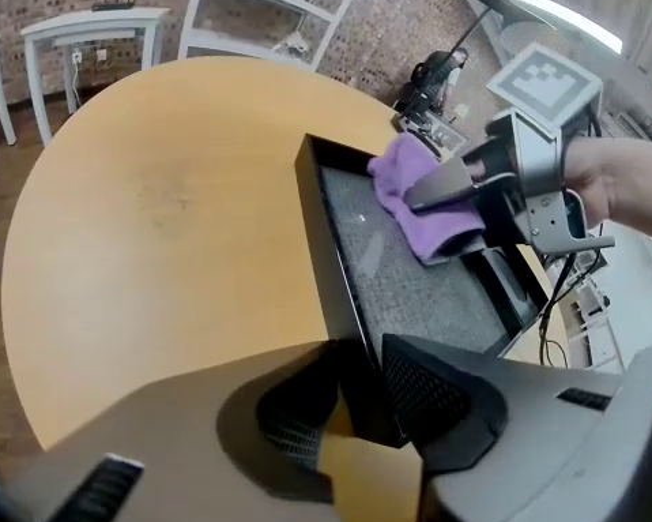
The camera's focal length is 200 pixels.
> From this vantage point, how far off is the spot at (x=511, y=115)?
A) 3.4 in
B) 1.7 in
A
> From this vantage point, how far off is the spot at (x=311, y=292)?
A) 5.2 in
B) 22.2 in
C) 10.8 in
A
> From this vantage point, how far off is the spot at (x=215, y=150)?
A) 10.7 in
B) 6.4 in
B
